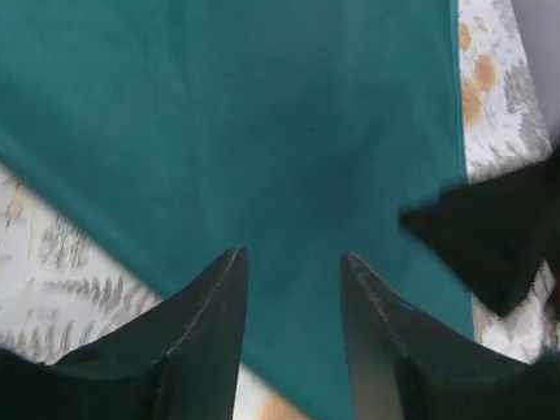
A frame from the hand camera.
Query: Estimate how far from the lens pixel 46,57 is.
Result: approx. 231 mm
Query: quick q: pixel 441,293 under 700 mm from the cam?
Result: yes
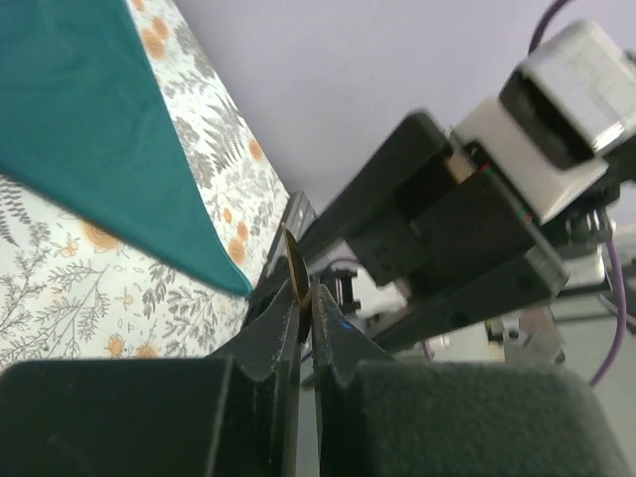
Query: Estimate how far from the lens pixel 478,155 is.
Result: approx. 177 mm
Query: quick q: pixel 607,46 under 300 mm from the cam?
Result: yes
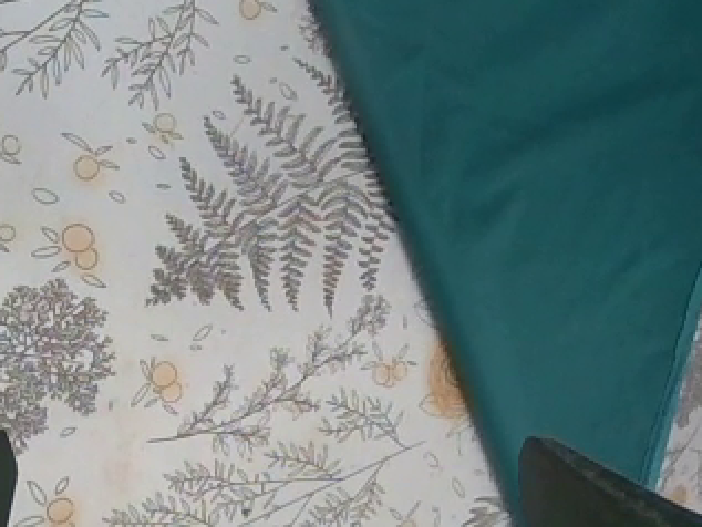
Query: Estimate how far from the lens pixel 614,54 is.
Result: approx. 457 mm
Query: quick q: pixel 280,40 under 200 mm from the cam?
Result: no
